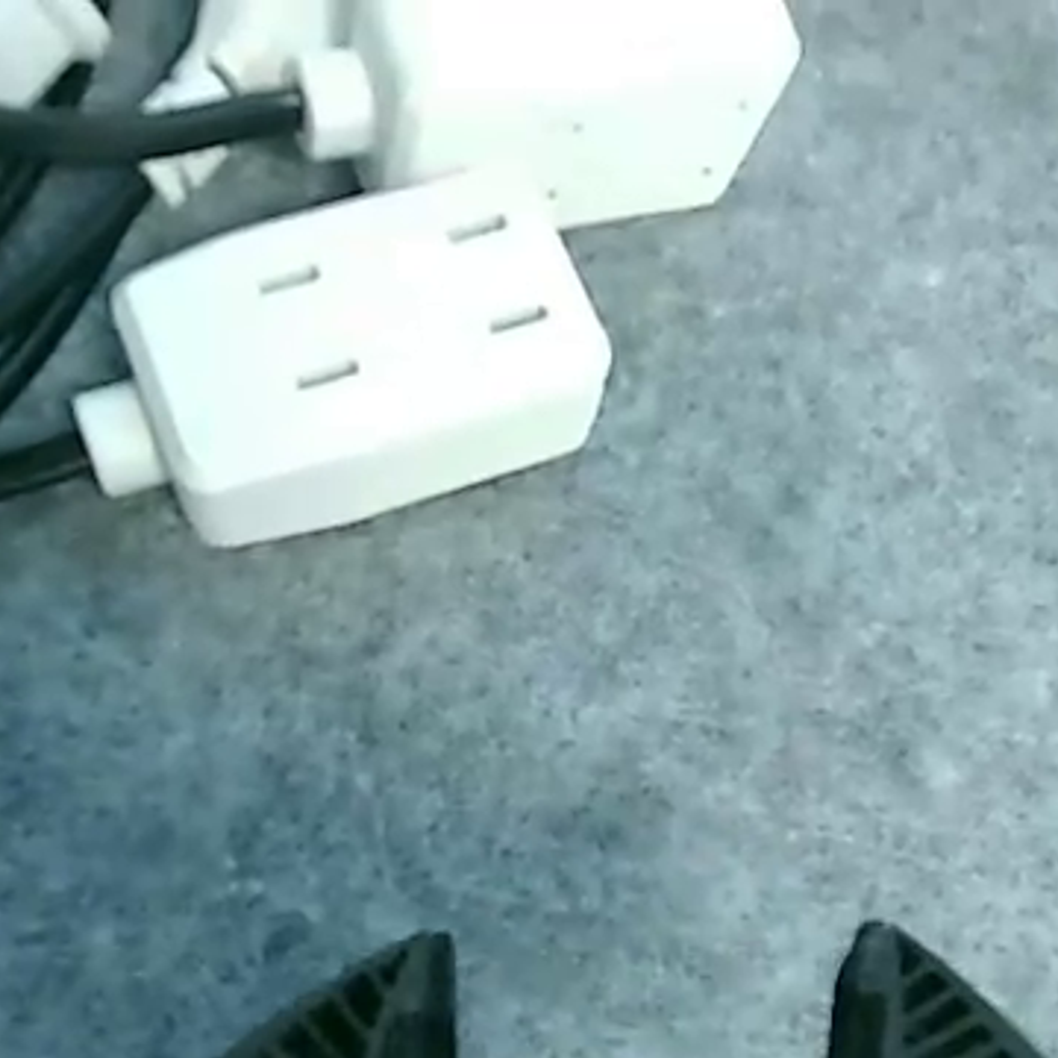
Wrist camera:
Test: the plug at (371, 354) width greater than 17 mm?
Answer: Yes
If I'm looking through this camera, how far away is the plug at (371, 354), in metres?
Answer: 0.141 m
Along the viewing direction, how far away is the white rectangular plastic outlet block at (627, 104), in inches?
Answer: 6.1 in
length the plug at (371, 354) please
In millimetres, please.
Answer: 57 mm
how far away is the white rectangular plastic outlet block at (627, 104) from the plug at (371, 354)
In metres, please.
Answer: 0.045 m
